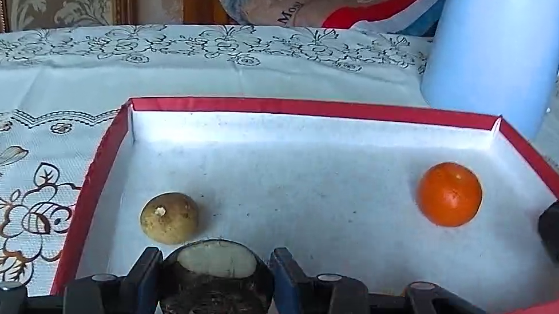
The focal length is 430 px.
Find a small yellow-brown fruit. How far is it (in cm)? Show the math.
Position in the image: (167, 217)
Opposite edges: (139, 218), (198, 218)
Size in pixels = 198 - 139 = 59 px
Physical size ≈ 3.0 cm
Depth = focal length × physical size / size in pixels = 430 × 3.0 / 59 = 21.9 cm
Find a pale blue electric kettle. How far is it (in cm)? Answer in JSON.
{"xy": [501, 48], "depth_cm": 33.0}
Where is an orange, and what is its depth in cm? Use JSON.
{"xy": [450, 193], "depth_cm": 23.2}
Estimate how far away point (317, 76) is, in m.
0.436
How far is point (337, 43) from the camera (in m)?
0.555
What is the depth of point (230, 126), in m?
0.308
